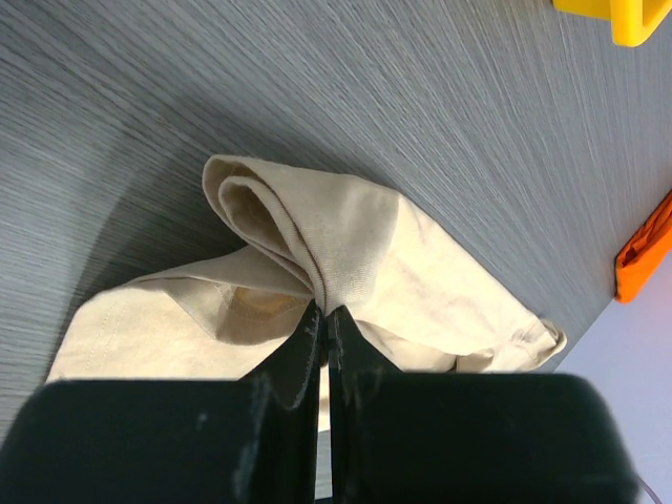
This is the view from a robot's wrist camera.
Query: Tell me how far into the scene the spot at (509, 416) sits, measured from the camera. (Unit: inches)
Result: about 1.3 in
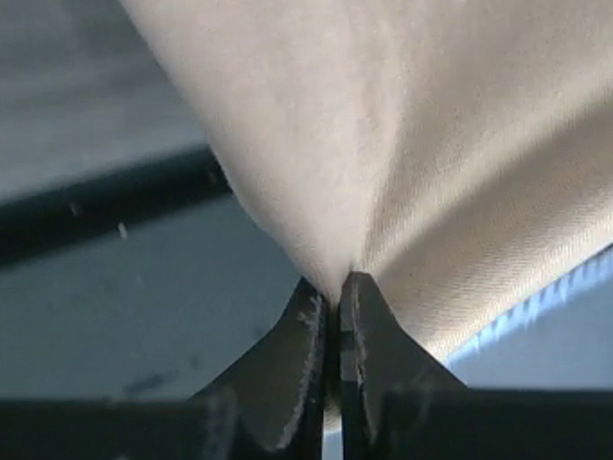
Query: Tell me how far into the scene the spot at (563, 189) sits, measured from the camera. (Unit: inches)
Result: about 6.5 in
